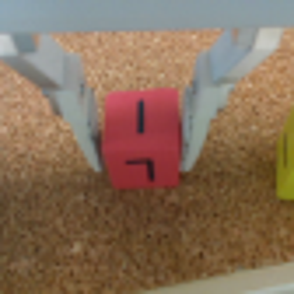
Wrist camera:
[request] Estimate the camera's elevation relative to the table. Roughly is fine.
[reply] 165 millimetres.
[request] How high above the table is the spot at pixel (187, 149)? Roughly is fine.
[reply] 20 millimetres.
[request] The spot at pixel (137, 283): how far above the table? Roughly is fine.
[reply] 0 millimetres.
